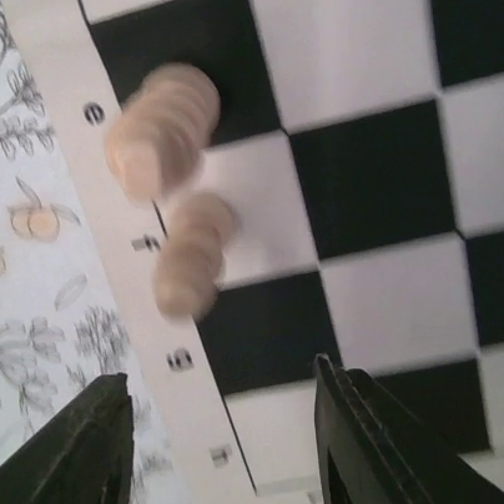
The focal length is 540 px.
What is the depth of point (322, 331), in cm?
15.0
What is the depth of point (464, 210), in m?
0.135
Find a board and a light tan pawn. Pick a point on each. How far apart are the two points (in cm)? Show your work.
Board: at (477, 157), depth ≈ 13.0 cm
Light tan pawn: at (201, 228), depth ≈ 12.7 cm
Offset across the image ≈ 6.9 cm
Depth offset = 13.0 - 12.7 = 0.3 cm
Straight-line distance = √(offset across the image² + depth offset²) = √(6.9² + 0.3²) = 6.9 cm
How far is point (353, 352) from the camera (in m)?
0.152
